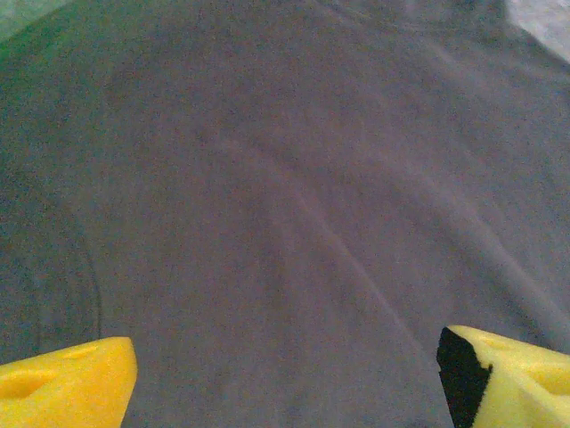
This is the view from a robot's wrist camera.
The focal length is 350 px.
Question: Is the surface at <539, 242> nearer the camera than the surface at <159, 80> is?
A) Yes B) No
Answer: B

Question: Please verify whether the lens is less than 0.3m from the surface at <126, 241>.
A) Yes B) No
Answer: A

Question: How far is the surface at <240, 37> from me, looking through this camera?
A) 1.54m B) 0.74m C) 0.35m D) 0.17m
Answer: D

